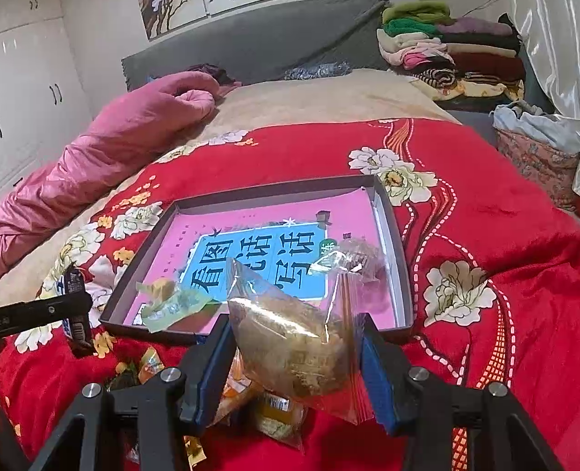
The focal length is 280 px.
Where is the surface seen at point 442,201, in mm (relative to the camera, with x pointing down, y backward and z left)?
(-43, -301, -183)

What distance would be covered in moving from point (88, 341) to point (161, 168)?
52.1 centimetres

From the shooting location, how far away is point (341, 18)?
1.516 metres

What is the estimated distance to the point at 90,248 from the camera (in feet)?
1.248

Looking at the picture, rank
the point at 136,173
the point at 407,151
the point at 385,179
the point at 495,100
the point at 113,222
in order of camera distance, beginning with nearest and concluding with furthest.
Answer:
the point at 385,179
the point at 113,222
the point at 407,151
the point at 136,173
the point at 495,100

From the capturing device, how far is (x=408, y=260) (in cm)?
24.6

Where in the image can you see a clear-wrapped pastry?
[294,334]

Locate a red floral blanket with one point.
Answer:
[526,293]

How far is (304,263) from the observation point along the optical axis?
28.6 centimetres

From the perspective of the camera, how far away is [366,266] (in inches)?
8.74

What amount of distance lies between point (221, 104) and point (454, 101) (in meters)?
1.257

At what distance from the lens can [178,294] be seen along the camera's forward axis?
0.264 m

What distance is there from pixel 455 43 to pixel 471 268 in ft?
5.463

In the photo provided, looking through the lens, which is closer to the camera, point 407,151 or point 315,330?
point 315,330

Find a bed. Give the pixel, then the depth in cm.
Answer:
[503, 225], 24.1 cm

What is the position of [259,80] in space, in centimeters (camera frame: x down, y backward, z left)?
(-112.4, -180.4, 22.1)

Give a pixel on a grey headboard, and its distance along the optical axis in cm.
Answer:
(253, 43), 168.3 cm

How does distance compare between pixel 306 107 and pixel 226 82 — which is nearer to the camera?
pixel 306 107

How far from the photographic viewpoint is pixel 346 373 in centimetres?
9.4

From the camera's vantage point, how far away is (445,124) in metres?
0.543

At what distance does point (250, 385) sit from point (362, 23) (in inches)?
84.56
